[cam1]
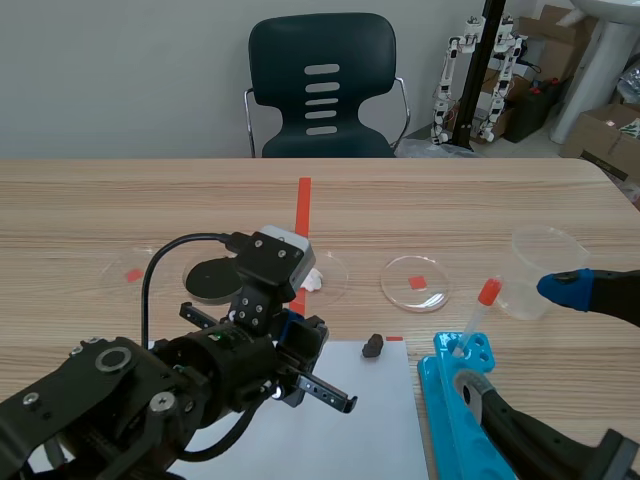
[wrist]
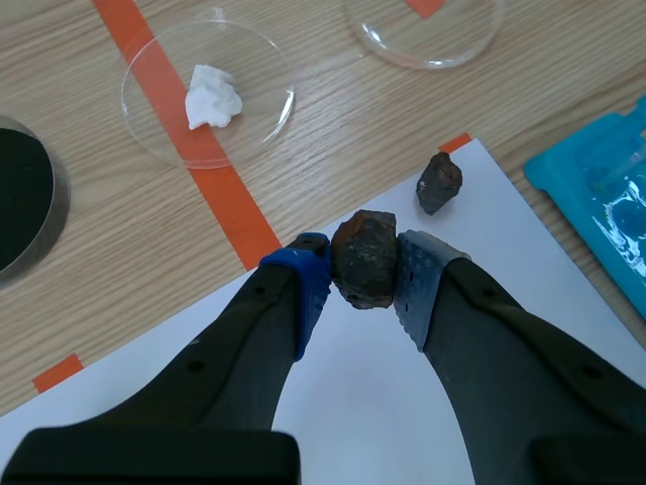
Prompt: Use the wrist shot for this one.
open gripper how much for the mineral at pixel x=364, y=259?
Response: 20 mm

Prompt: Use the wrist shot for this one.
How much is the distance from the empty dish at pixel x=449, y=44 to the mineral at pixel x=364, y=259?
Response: 170 mm

